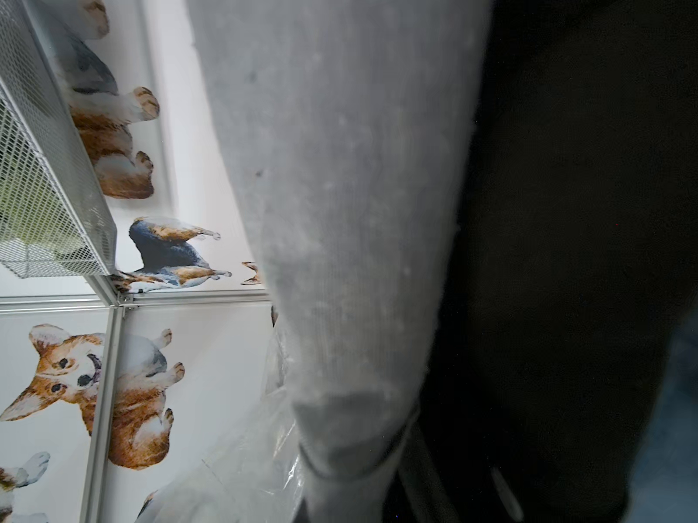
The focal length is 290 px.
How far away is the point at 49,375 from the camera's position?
2.348 feet

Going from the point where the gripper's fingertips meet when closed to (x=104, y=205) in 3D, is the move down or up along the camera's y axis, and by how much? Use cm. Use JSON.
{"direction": "up", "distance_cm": 13.6}

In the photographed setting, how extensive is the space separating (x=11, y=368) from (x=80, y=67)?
0.731 meters

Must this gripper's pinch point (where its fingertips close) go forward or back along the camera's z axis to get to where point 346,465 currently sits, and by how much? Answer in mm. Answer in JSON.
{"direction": "back", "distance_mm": 24}

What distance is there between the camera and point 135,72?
36.7cm

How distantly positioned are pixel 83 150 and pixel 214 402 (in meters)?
0.649

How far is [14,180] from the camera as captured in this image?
1.012 feet

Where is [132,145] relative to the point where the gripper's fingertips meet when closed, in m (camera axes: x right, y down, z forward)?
(-0.328, -0.214, 0.358)

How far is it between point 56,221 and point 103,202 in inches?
4.52

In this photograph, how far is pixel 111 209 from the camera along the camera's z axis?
558 millimetres

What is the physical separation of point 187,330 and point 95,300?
23.5cm

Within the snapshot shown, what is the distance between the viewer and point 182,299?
0.885 m

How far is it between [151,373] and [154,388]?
3.8 centimetres

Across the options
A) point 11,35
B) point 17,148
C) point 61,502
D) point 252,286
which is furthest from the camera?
point 252,286

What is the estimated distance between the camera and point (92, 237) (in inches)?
16.72

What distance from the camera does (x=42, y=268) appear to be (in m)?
0.442

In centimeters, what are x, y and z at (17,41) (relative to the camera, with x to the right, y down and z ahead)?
(-28.4, -17.6, 26.1)

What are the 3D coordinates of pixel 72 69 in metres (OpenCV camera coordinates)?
(-0.322, -0.209, 0.354)

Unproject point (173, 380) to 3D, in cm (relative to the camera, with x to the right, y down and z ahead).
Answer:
(-47.1, 29.9, 80.0)

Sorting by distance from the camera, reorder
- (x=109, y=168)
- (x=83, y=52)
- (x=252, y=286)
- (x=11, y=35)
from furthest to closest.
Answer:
(x=252, y=286) → (x=109, y=168) → (x=83, y=52) → (x=11, y=35)

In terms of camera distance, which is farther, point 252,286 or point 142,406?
point 252,286

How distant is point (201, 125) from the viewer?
0.445 metres

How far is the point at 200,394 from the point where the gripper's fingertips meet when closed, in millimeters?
872

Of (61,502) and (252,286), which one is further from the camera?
(252,286)

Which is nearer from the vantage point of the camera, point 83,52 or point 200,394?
point 83,52

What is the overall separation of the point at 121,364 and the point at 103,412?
107 mm

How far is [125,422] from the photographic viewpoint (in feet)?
2.387
